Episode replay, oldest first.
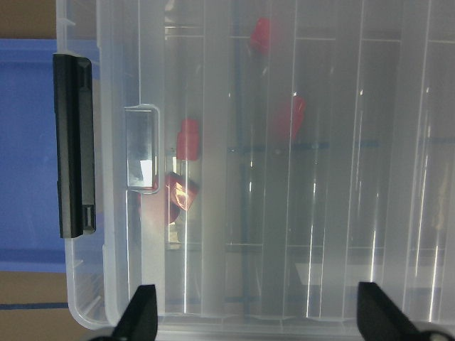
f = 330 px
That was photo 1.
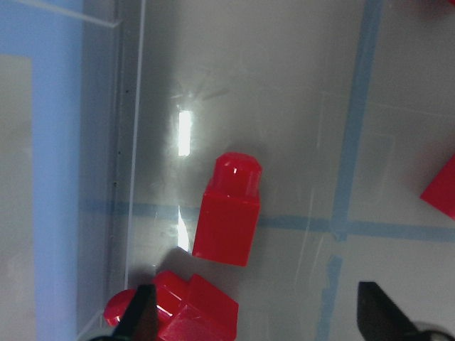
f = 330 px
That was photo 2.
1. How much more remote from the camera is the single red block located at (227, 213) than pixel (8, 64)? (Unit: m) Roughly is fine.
I'd say 0.05 metres.
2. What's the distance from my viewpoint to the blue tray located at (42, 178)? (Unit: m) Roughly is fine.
Roughly 0.15 metres.
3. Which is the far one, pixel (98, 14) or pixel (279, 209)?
Pixel (279, 209), it's more distant.
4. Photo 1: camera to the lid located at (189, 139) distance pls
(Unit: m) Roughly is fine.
The depth is 0.30 metres.
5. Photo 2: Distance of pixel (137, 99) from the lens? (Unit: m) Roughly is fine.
Roughly 0.20 metres.
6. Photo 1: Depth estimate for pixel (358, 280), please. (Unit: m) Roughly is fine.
Looks like 0.29 metres.
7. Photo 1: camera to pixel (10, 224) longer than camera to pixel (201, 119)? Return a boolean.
true
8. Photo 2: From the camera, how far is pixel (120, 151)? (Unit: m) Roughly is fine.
Around 0.21 metres.
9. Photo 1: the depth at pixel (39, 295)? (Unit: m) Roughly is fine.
About 0.52 metres from the camera.
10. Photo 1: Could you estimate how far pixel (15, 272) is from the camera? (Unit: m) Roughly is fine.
0.51 metres, roughly.
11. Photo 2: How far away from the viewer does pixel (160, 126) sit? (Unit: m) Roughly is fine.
0.20 metres or so.
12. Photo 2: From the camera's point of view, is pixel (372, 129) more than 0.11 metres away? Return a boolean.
true
